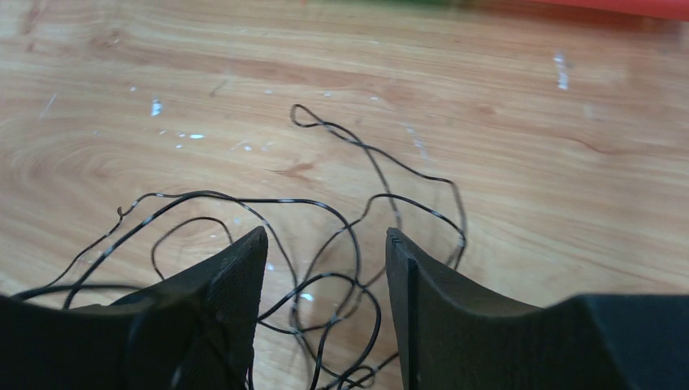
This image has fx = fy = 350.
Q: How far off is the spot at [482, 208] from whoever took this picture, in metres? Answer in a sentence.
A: The distance from the camera to the spot at [482, 208] is 0.178 m.
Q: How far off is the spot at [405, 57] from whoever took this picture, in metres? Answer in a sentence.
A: Seen from the camera, the spot at [405, 57] lies at a depth of 0.213 m.
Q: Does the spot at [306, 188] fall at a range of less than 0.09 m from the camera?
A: No.
